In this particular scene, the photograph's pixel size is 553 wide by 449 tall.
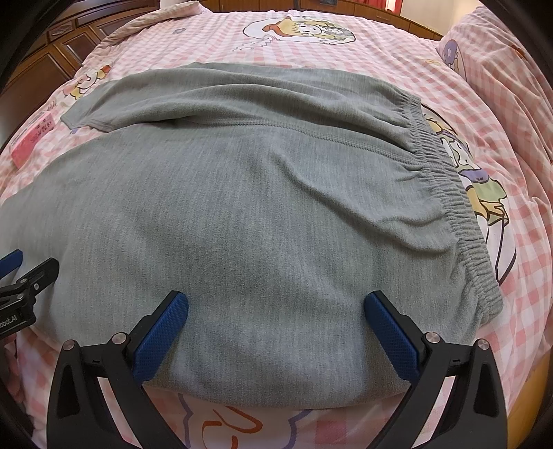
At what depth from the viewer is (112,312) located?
85mm

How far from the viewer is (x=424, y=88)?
253 millimetres

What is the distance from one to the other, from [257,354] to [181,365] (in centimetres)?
3.8

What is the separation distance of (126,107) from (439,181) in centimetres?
32.6

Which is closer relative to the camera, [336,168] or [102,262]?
[102,262]

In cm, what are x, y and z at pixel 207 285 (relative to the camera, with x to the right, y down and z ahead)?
(-3.3, 2.5, 9.6)

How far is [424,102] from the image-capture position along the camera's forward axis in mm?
226

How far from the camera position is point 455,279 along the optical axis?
0.095 m

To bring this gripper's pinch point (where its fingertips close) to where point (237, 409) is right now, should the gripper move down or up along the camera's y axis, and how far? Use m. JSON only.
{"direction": "down", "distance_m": 0.050}

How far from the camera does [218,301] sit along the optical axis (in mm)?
94

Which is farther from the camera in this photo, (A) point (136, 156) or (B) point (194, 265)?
(A) point (136, 156)

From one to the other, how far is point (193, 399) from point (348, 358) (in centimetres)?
7.9

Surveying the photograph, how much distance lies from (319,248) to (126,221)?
114 millimetres

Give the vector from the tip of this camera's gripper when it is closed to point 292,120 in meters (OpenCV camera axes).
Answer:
(0.011, -0.125, 0.023)

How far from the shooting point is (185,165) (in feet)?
0.414

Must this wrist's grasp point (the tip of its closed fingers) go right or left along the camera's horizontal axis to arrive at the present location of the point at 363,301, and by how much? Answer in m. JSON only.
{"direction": "right", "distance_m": 0.041}

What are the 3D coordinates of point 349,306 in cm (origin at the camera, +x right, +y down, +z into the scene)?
(3.5, 3.5, 9.4)

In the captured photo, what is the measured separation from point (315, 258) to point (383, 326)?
0.046 m

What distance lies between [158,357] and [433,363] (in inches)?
4.03

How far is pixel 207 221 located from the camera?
108 mm

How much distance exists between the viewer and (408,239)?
0.104 m

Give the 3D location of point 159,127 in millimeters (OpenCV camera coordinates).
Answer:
(-105, -94, 153)

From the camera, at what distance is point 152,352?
63 mm

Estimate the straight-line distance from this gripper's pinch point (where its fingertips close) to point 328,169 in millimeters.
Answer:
83

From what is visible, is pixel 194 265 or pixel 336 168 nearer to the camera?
pixel 194 265
